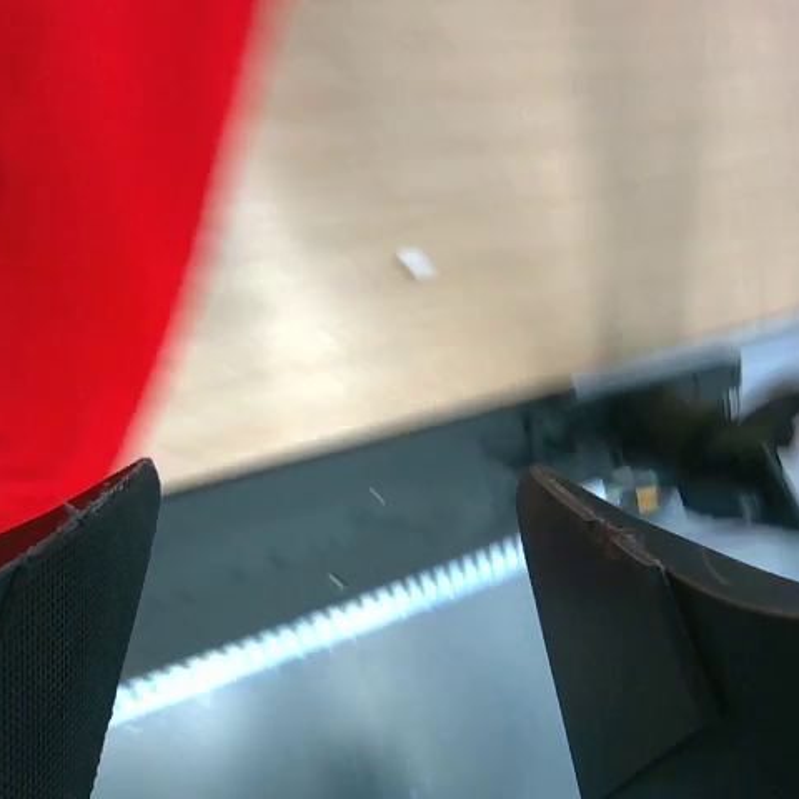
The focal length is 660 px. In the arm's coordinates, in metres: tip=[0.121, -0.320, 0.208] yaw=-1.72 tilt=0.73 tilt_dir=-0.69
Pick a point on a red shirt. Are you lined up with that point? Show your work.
Red shirt: at (20, 148)
Going straight down, the gripper lands at: (179, 342)
Gap right in the image ≈ -0.061 m
Gap up in the image ≈ 0.087 m
Image right, in the arm's axes = (cos(yaw), sin(yaw)) = (cos(-1.72), sin(-1.72)) = (-0.149, -0.989)
Image up, in the arm's axes = (-sin(yaw), cos(yaw)) = (0.989, -0.149)
Move = gap right × image right + gap up × image up = -0.061 × (-0.149, -0.989) + 0.087 × (0.989, -0.149) = (0.095, 0.047) m
Goal = tip + move = (0.121, -0.320) + (0.095, 0.047) = (0.216, -0.273) m
Length of the move = √(0.095² + 0.047²) = 0.106 m
Lined up (within 0.02 m)? 0.106 ≥ 0.02, so no
